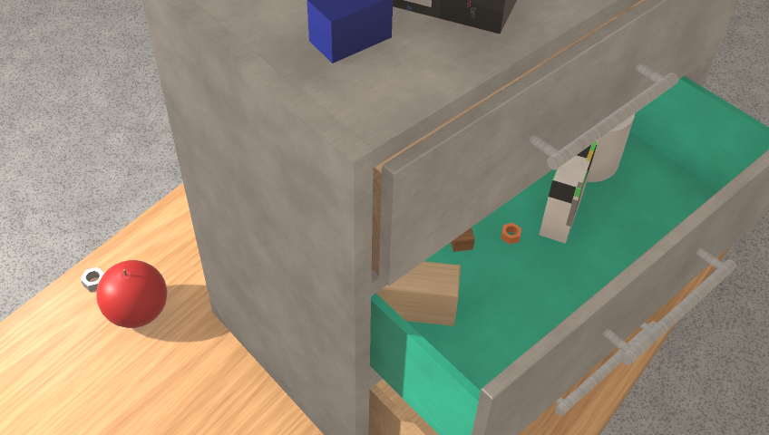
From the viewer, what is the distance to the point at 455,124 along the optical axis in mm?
639

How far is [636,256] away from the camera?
92.5 cm

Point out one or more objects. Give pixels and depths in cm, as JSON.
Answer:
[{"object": "box", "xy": [566, 195], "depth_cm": 88.2}]

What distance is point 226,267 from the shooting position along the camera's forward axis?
0.934m

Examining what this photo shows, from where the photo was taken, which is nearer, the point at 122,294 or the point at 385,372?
the point at 385,372

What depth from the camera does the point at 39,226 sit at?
6.429ft

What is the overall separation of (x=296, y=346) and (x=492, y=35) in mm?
381

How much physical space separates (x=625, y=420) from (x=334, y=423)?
0.931 metres

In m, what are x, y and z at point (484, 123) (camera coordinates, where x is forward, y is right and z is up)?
(0.653, 0.074, 0.070)

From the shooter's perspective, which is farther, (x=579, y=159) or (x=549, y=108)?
(x=579, y=159)

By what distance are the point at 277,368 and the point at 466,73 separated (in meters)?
0.469

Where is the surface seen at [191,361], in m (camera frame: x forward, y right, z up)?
(1.030, -0.225, -0.168)

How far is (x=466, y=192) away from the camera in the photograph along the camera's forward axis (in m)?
0.702

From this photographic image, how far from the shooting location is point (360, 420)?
0.871 m

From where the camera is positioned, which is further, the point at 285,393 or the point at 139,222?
the point at 139,222

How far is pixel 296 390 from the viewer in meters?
0.965

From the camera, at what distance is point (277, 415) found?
3.240 feet

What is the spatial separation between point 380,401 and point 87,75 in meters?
1.708
